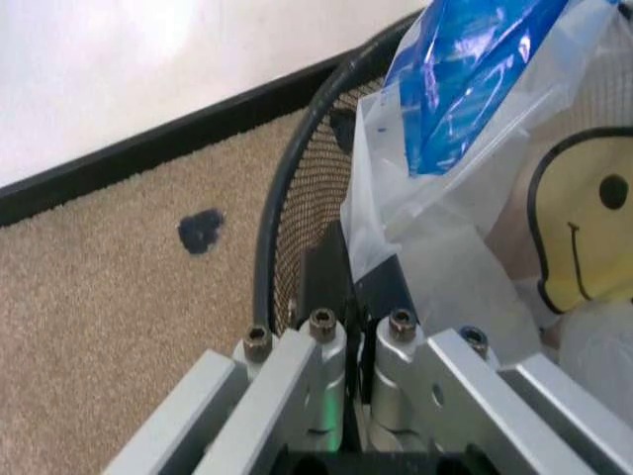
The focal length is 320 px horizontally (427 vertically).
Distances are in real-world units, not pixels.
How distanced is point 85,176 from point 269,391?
1.628 feet

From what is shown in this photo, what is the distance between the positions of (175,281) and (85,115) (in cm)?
18.6

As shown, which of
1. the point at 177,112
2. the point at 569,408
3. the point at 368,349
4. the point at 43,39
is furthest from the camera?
the point at 177,112

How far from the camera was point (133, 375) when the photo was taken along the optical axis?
378 millimetres

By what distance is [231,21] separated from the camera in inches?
14.34

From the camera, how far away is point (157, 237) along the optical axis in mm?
435

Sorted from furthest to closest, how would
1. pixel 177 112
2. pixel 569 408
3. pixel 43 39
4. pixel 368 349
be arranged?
pixel 177 112 > pixel 43 39 > pixel 368 349 > pixel 569 408

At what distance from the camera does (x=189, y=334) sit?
38.9 cm

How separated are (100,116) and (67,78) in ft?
0.157

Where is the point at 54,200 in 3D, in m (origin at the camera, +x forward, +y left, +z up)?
(0.453, 0.373, 0.041)

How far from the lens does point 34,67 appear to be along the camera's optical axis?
13.06 inches

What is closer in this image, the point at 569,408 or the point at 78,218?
the point at 569,408

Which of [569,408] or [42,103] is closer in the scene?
[569,408]

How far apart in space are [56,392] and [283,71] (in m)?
0.411

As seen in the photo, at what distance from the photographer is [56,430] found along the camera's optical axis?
1.197 ft

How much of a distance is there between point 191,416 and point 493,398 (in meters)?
0.060

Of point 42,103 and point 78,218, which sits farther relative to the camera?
point 78,218

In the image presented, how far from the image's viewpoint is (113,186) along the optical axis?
464 millimetres

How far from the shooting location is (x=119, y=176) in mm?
459

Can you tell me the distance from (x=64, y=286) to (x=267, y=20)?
14.58 inches

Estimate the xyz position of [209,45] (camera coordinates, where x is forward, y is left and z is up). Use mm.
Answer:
(376, 125, 172)

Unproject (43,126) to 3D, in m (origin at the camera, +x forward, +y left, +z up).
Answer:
(0.379, 0.326, 0.101)

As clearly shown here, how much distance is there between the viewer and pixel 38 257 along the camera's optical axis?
1.439 feet
